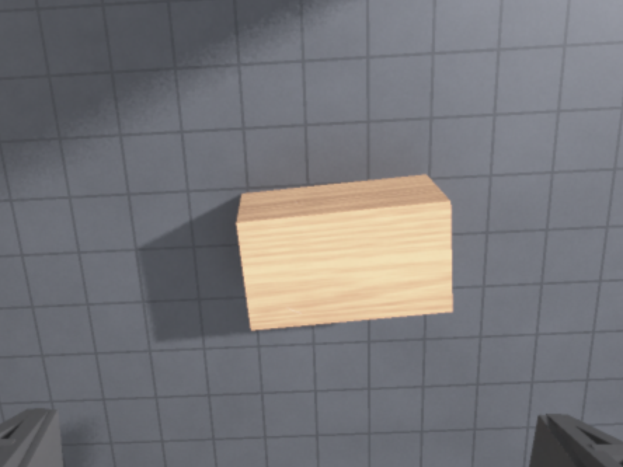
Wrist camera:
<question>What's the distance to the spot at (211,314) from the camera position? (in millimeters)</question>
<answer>Roughly 232 millimeters from the viewpoint.</answer>
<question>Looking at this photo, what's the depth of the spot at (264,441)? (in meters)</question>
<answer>Somewhere near 0.254 meters.</answer>
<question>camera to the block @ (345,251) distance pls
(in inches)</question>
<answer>Roughly 7.6 inches from the viewpoint.</answer>
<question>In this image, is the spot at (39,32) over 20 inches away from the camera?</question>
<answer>no</answer>
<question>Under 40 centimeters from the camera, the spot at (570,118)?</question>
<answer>yes</answer>
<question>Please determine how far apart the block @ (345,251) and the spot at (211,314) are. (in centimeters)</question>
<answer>roughly 6.8 centimeters</answer>
